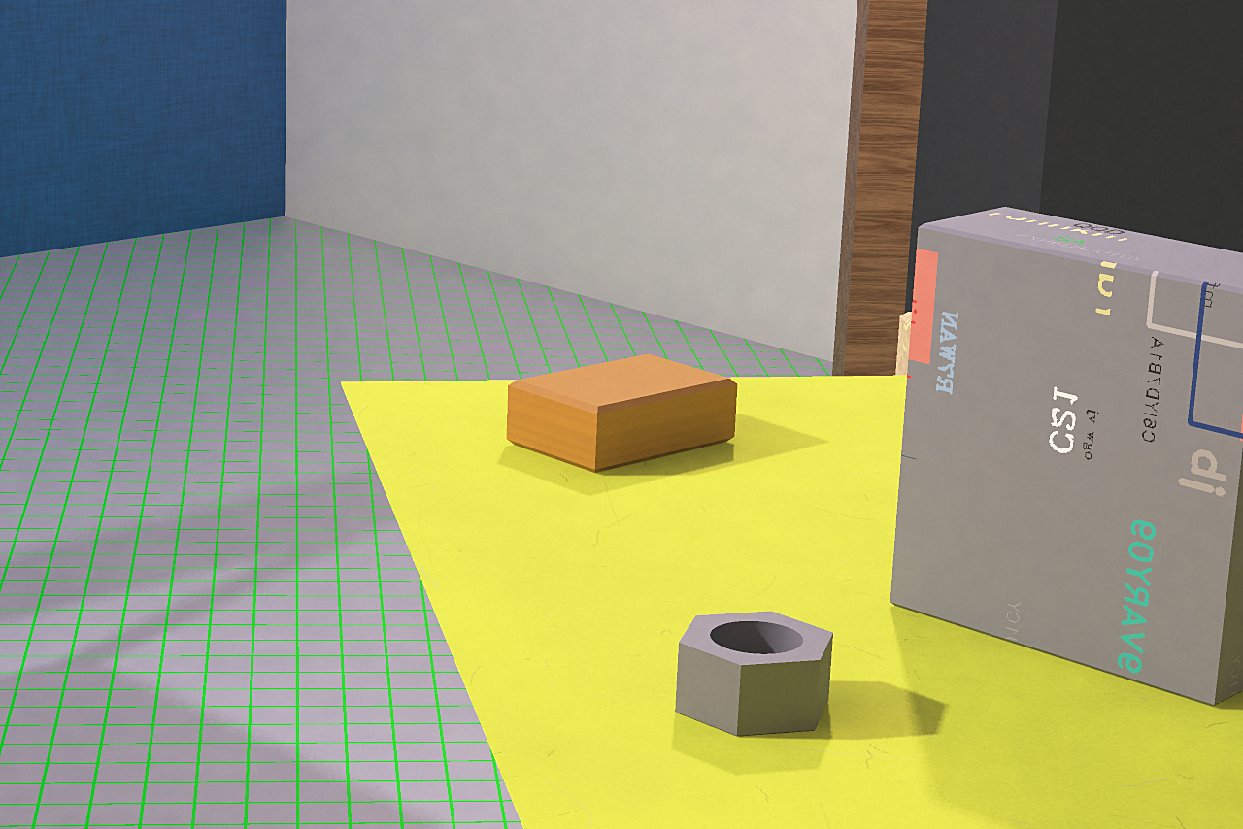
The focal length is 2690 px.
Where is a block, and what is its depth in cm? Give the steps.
Pixel: (621, 412)
Edges: (506, 436), (736, 390)
Size in the image = sqrt((736 - 506)**2 + (436 - 390)**2) = 235 px
Physical size ~ 5.7 cm
Distance = focal length * physical size / size in the image = 2690 * 5.7 / 235 = 65.2 cm
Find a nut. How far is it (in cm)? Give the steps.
Pixel: (754, 673)
Edges: (677, 669), (829, 677)
Size in the image = sqrt((829 - 677)**2 + (677 - 669)**2) = 152 px
Physical size ~ 2.7 cm
Distance = focal length * physical size / size in the image = 2690 * 2.7 / 152 = 47.8 cm
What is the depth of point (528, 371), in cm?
380.3
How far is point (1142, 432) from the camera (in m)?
0.499
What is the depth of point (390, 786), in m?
2.394
